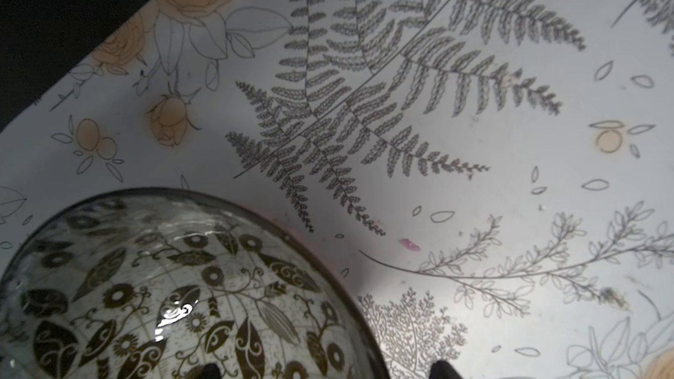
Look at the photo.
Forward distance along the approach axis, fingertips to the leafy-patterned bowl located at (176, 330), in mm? 33
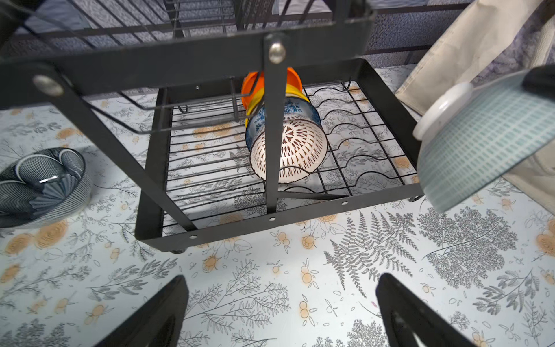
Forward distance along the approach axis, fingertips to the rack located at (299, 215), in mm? 140
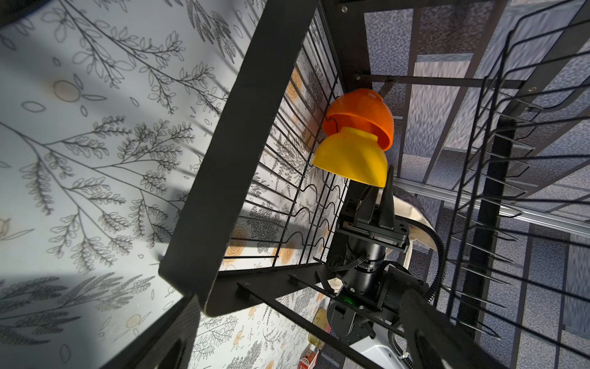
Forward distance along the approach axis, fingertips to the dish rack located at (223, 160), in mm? 68
